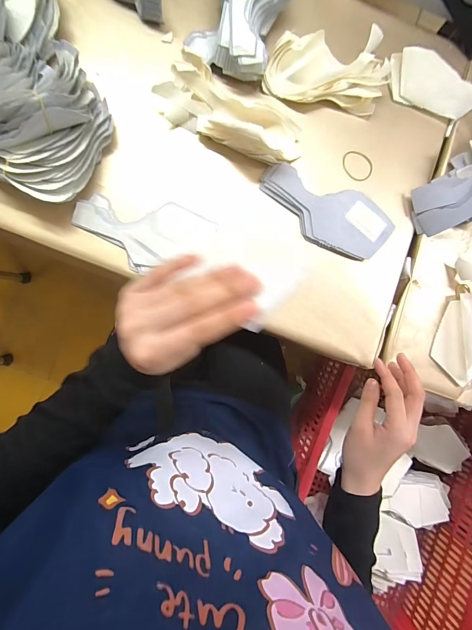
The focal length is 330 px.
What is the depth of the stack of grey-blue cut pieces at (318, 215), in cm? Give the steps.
Opposite edges: (259, 185), (389, 237)
Real size ≈ 19.6 cm
Size in the image = √((389 − 259)² + (237 − 185)²) = 140 px
Distance from the camera = focal length × real size / size in the image = 330 × 19.6 / 140 = 46.2 cm
